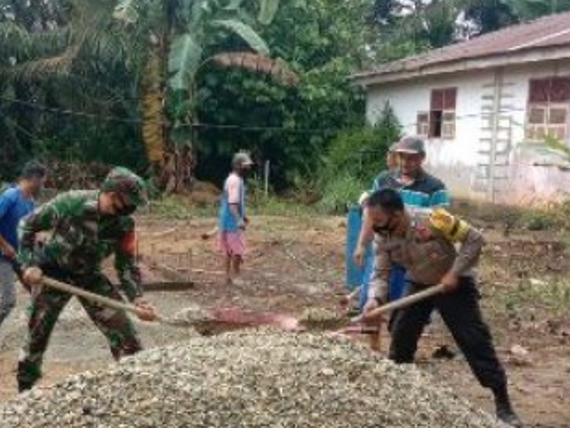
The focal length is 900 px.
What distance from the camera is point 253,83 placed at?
16717mm

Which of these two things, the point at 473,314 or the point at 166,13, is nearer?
the point at 473,314

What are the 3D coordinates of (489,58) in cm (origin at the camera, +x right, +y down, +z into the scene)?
(302, -231, 1377)

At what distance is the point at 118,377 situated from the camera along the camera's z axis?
3.24 metres

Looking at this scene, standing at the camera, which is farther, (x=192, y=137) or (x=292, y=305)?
(x=192, y=137)

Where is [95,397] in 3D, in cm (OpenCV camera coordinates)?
(-66, 64, 307)

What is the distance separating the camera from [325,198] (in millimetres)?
15871

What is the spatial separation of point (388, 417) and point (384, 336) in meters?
2.98

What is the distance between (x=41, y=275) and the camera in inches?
163

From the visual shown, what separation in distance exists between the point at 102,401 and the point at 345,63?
15.5 metres

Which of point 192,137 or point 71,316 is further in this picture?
point 192,137

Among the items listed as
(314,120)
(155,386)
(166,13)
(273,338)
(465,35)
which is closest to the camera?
(155,386)

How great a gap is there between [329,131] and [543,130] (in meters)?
5.34

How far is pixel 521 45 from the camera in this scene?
530 inches

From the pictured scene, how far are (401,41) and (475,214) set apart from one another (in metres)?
7.25

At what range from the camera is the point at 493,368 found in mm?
4321

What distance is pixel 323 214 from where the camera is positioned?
50.0 ft

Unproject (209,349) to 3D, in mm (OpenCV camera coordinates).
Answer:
(-315, 564, 3724)

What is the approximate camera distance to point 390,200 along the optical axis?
411cm

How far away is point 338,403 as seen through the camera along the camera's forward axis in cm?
326

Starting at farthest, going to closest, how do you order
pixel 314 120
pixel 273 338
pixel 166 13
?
pixel 314 120
pixel 166 13
pixel 273 338

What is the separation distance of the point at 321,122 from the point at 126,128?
382cm

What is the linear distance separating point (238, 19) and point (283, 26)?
2565mm
